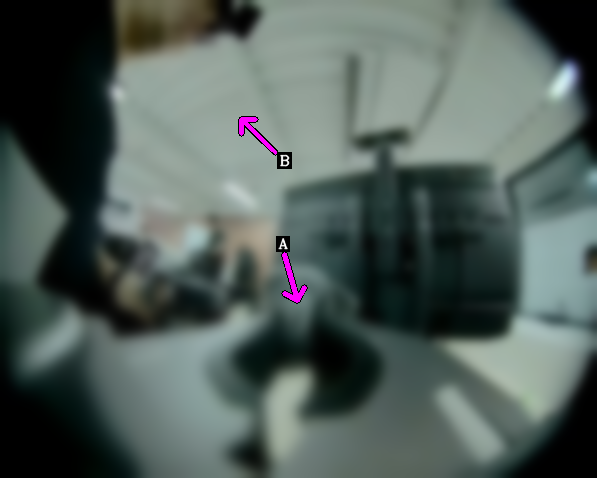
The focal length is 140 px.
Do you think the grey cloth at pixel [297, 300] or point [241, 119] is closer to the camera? The grey cloth at pixel [297, 300].
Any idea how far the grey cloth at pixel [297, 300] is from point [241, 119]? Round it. 7 feet.
